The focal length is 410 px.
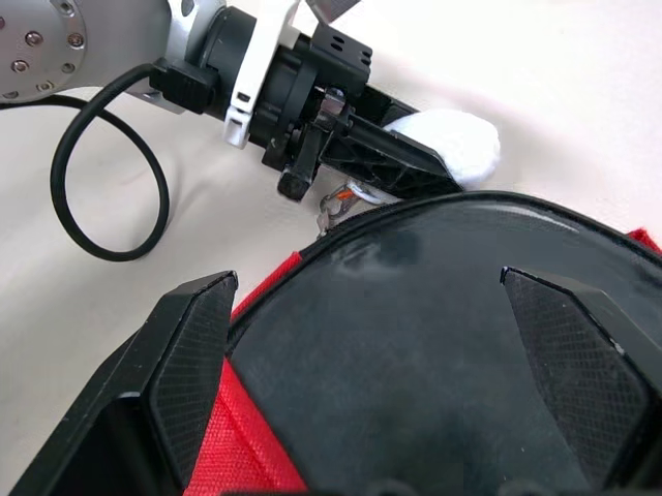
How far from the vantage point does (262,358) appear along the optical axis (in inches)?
6.48

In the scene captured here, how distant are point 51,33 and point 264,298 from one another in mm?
127

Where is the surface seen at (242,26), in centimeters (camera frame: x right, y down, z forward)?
(-3.6, -9.6, 17.4)

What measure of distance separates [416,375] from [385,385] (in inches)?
0.52

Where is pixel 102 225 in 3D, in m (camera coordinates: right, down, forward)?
(-0.132, -0.013, 0.238)

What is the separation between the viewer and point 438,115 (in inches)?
8.11

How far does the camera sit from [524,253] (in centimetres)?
18.2

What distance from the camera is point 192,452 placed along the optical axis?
2.85 inches

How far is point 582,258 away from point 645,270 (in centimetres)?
2.5

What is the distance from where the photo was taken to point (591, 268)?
0.177 m

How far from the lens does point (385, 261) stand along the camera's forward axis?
0.585ft

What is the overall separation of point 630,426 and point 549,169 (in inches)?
7.84

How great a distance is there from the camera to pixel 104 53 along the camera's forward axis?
16.1 cm

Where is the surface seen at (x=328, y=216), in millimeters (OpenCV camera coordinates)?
(2, -17, 217)

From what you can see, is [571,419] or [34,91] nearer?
[571,419]

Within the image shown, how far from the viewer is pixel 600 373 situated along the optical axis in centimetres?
6.7

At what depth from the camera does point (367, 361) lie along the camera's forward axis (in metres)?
0.164

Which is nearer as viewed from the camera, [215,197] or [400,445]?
[400,445]

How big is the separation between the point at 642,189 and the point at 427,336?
15.4cm

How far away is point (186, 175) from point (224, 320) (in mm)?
188

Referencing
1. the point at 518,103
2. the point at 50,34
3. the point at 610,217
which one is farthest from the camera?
the point at 518,103

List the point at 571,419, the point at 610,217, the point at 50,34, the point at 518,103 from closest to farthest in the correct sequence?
the point at 571,419, the point at 50,34, the point at 610,217, the point at 518,103

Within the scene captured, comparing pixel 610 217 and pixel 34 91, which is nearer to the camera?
pixel 34 91
